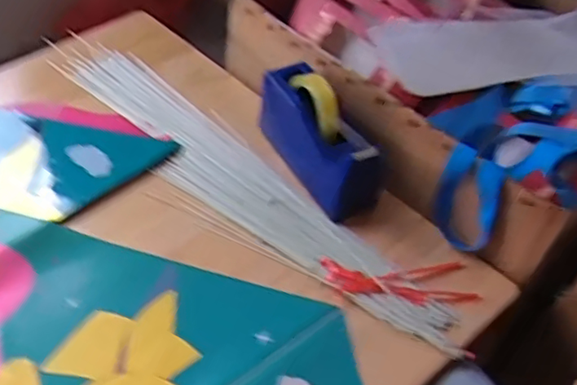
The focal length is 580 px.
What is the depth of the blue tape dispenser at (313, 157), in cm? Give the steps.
Endpoints: (266, 72), (371, 207)
True size: about 21.9 cm
Size in the image = sqrt((371 - 266)^2 + (207 - 72)^2) = 171 px
Distance = focal length * true size / size in the image = 580 * 21.9 / 171 = 74.3 cm
